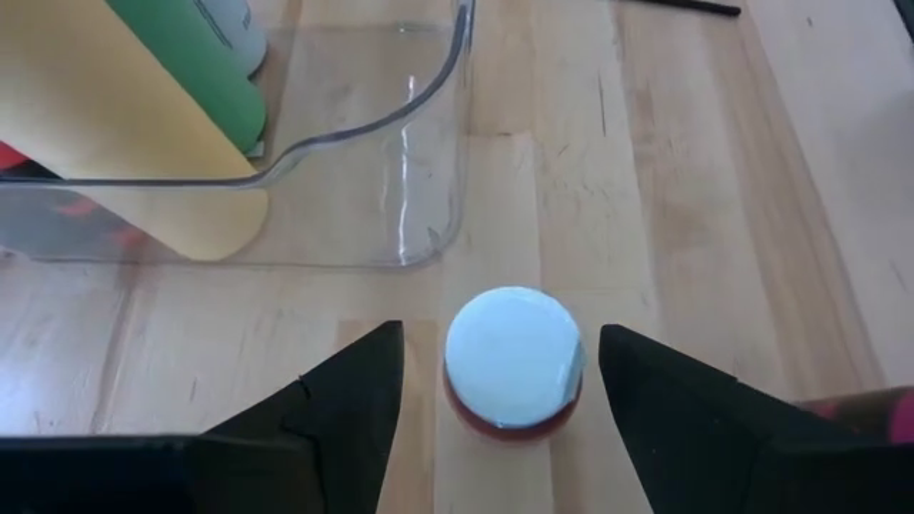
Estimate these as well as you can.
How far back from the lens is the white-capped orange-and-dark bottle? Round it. 9 centimetres
